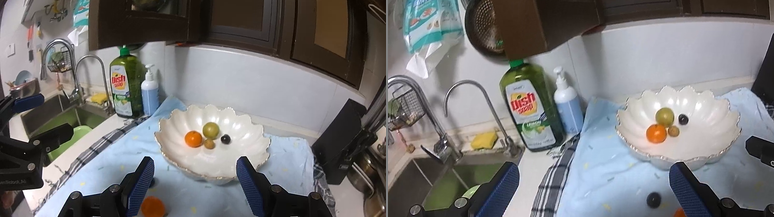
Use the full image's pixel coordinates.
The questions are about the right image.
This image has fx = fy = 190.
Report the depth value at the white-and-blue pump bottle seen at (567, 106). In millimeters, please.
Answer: ~456 mm
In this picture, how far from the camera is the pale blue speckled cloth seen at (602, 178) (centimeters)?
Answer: ~35.4 cm
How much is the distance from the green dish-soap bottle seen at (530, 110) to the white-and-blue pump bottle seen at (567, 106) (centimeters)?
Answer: ~9.1 cm
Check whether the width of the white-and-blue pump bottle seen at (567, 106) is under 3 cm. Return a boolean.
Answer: false
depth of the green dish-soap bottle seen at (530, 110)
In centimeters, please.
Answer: ~41.6 cm
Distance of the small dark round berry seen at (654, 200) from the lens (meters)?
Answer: ~0.271 m
